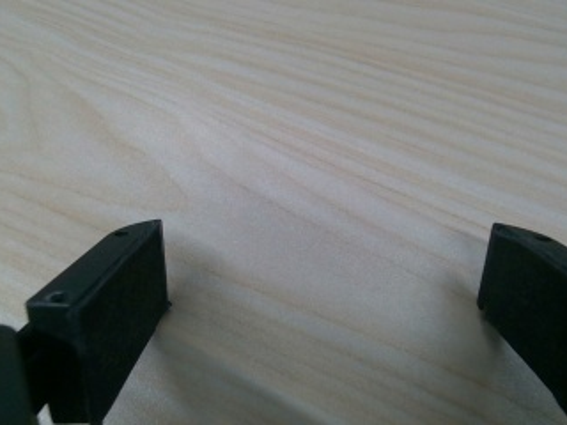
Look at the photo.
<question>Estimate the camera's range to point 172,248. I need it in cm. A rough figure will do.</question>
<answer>Approximately 11 centimeters.</answer>
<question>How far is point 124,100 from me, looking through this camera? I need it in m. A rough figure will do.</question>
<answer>Approximately 0.14 meters.</answer>
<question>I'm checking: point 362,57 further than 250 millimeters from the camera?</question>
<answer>Nope.</answer>
